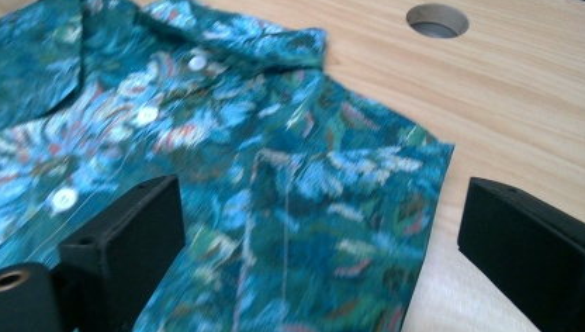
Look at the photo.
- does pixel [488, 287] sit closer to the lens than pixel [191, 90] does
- Yes.
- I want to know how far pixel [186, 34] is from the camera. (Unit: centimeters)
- 22.7 cm.
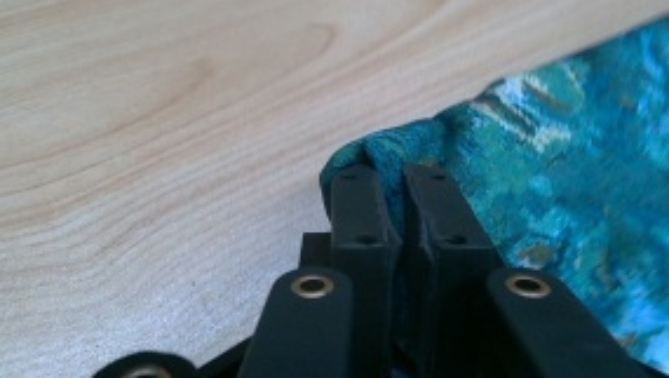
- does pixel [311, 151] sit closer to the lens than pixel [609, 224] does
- No.
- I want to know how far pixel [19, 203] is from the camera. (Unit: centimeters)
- 12.3 cm.
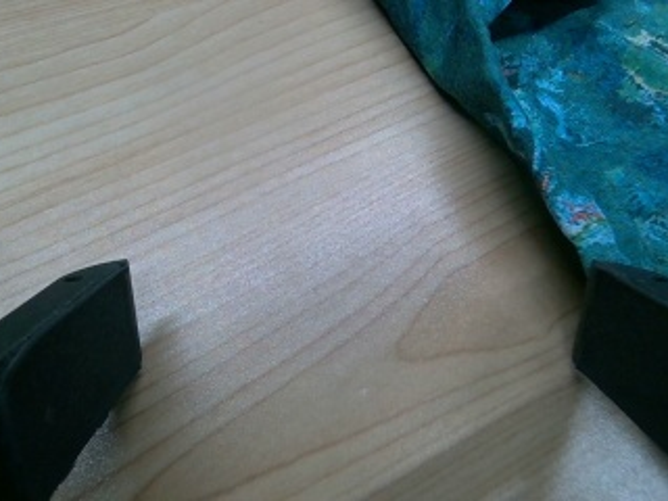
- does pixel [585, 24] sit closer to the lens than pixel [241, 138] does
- No.
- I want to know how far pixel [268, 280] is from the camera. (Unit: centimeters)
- 10.5 cm.
